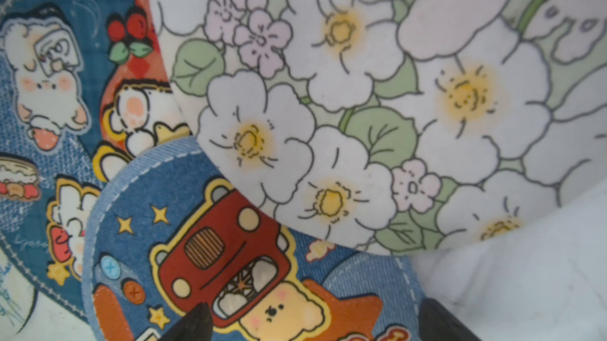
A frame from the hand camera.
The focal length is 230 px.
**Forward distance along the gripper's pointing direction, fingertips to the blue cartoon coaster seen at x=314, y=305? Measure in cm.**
1.0 centimeters

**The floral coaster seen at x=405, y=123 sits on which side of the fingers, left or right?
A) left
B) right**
B

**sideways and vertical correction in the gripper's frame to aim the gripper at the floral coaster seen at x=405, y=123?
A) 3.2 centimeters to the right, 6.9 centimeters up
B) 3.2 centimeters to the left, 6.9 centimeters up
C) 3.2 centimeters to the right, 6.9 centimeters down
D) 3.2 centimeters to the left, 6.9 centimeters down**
A

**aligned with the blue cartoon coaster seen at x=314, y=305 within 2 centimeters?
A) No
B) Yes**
B

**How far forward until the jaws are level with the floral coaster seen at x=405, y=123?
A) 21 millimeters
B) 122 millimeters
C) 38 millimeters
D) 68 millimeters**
A

